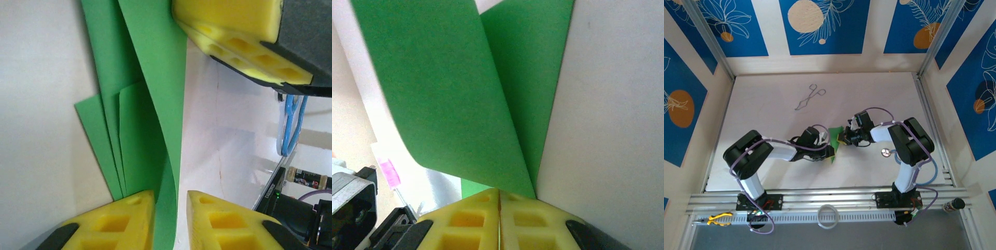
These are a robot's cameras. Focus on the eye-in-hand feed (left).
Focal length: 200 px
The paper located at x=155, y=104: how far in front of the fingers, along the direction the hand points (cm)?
The paper located at x=155, y=104 is 0.6 centimetres ahead.
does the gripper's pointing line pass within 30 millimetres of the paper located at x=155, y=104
no
